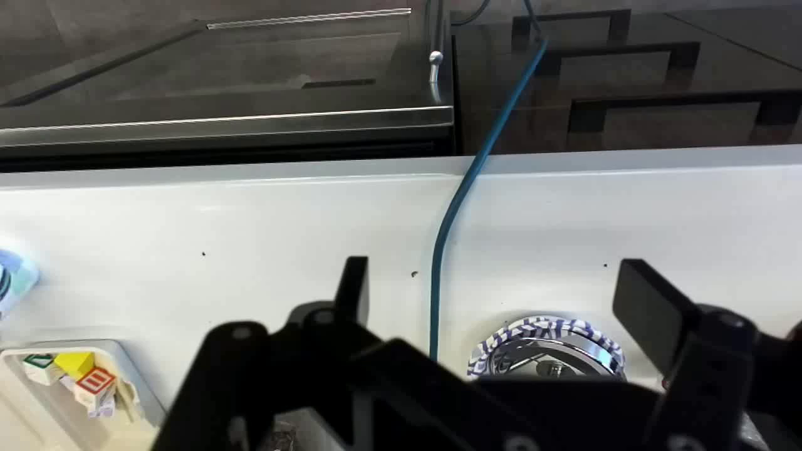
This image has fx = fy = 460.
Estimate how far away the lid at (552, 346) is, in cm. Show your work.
Physical span ≈ 13.1 cm
Edge pixels: (477, 345), (620, 347)
Span in the image = sqrt((620 - 477)^2 + (347 - 345)^2) = 143 px
Depth = focal length * physical span / span in the image = 460 * 13.1 / 143 = 42.1 cm
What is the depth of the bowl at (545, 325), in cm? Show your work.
Physical span ≈ 13.2 cm
Edge pixels: (477, 346), (620, 346)
Span in the image = 620 - 477 = 143 px
Depth = focal length * physical span / span in the image = 460 * 13.2 / 143 = 42.5 cm
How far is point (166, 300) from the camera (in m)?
0.493
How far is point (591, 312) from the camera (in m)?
0.459
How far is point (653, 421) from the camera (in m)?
0.075
